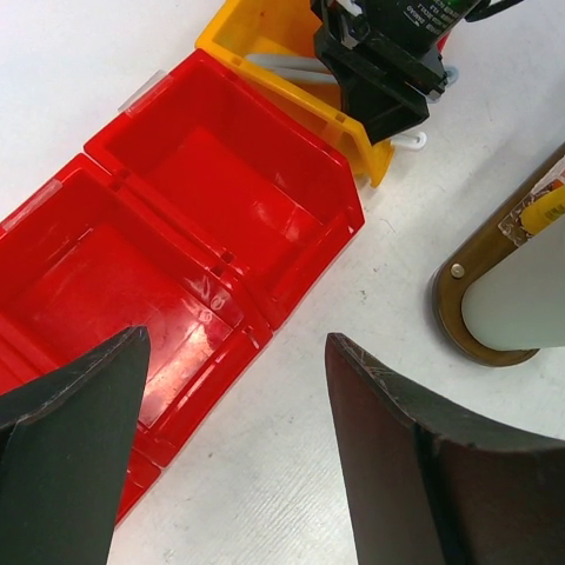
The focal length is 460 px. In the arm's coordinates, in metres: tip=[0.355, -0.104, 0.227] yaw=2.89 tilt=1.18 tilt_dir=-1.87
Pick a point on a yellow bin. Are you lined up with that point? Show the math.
Yellow bin: at (248, 26)
Where the gripper would land if it went straight down: (213, 386)
Gap right in the image ≈ 0.019 m
Gap up in the image ≈ 0.318 m
Image right, in the arm's axes = (cos(yaw), sin(yaw)) = (cos(2.89), sin(2.89)) = (-0.969, 0.249)
Image up, in the arm's axes = (-sin(yaw), cos(yaw)) = (-0.249, -0.969)
Move = gap right × image right + gap up × image up = 0.019 × (-0.969, 0.249) + 0.318 × (-0.249, -0.969) = (-0.098, -0.303) m
Target = tip + move = (0.355, -0.104) + (-0.098, -0.303) = (0.257, -0.407) m
Length of the move = √((-0.098)² + (-0.303)²) = 0.318 m
Lined up (within 0.02 m)? 0.318 ≥ 0.02, so no
